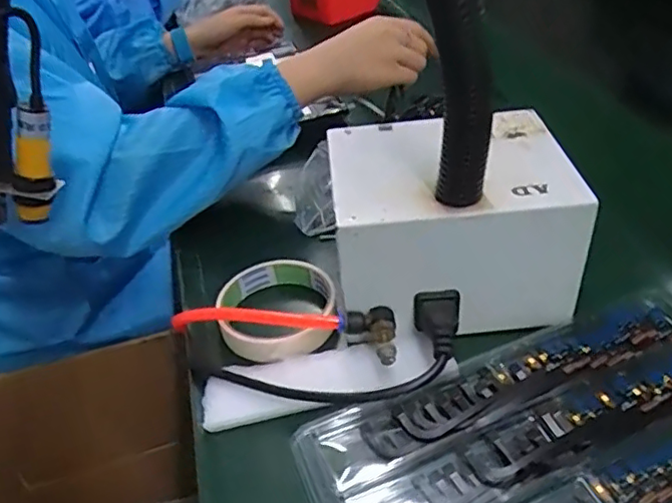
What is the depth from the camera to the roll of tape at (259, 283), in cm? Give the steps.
Opposite edges: (214, 303), (337, 303)
True span across the line of sight ≈ 8.7 cm
Apparent span = 337 - 214 = 123 px
Focal length ≈ 590 px
Distance = focal length × true span / apparent span = 590 × 8.7 / 123 = 41.7 cm
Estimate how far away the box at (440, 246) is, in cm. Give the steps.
Opposite edges: (332, 206), (599, 206)
True span across the line of sight ≈ 18.8 cm
Apparent span = 599 - 332 = 267 px
Distance = focal length × true span / apparent span = 590 × 18.8 / 267 = 41.5 cm
